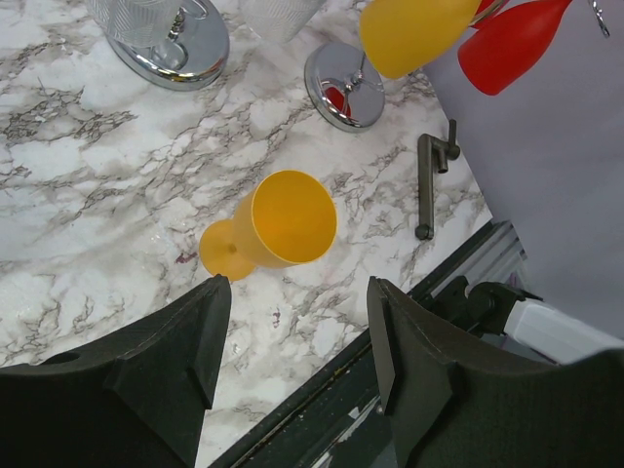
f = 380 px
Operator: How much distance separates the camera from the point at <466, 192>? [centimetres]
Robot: 74.5 centimetres
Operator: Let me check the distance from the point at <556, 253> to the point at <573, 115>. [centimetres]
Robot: 26.9 centimetres
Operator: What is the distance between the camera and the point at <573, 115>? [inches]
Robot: 24.5 inches
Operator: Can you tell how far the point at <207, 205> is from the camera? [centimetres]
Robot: 45.7 centimetres
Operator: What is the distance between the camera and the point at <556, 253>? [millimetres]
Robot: 748 millimetres
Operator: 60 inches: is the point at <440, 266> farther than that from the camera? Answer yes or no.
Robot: No
